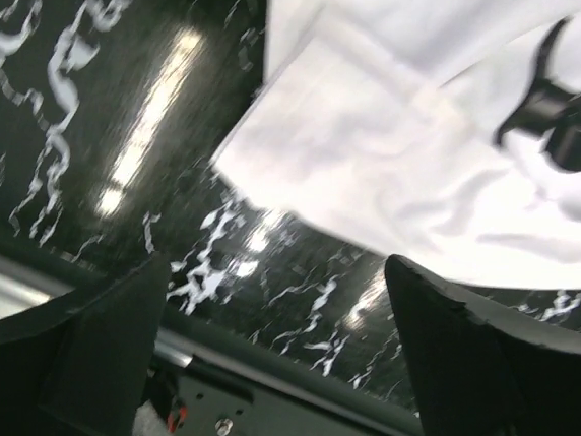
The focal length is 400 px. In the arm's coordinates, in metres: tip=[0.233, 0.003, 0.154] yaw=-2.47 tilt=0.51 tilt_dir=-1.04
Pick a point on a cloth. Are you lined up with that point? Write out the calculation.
Cloth: pixel (364, 139)
Spot straight below the gripper: (264, 168)
Offset right in the image ≈ 0.072 m
Offset up in the image ≈ 0.021 m
Image right, in the arm's axes = (cos(yaw), sin(yaw)) = (cos(-2.47), sin(-2.47)) = (-0.783, -0.622)
Image up, in the arm's axes = (-sin(yaw), cos(yaw)) = (0.622, -0.783)
Move = offset right × image right + offset up × image up = 0.072 × (-0.783, -0.622) + 0.021 × (0.622, -0.783) = (-0.043, -0.061) m
Goal = tip + move = (0.233, 0.003) + (-0.043, -0.061) = (0.190, -0.058) m
Length of the move = √((-0.043)² + (-0.061)²) = 0.075 m
Lined up (within 0.02 m)? 0.075 ≥ 0.02, so no
